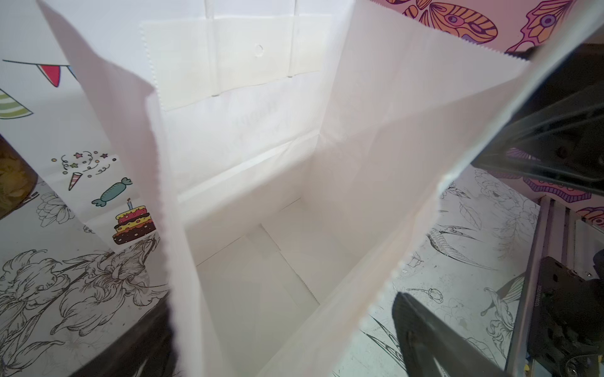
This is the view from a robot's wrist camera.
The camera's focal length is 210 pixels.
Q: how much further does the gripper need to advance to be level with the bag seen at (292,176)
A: 8.3 inches
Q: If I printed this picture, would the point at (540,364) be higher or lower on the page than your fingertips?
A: lower
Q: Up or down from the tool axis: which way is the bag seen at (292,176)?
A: down
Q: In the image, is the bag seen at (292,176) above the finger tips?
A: yes
